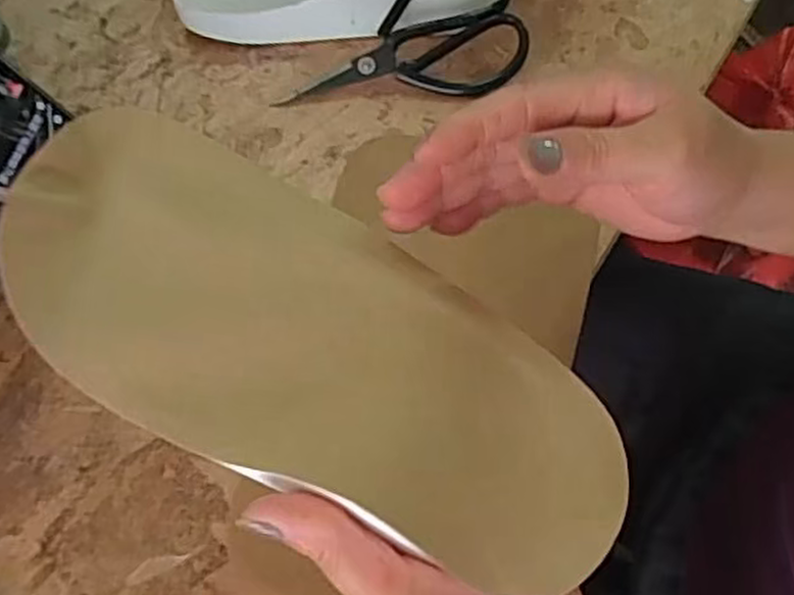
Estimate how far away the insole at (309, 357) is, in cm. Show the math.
Endpoints: (11, 194), (620, 532)
Real span: about 24.0 cm
Apparent span = sqrt((620 - 11)^2 + (532 - 194)^2) = 697 px
Focal length: about 740 px
Depth = focal length * real span / apparent span = 740 * 24.0 / 697 = 25.5 cm
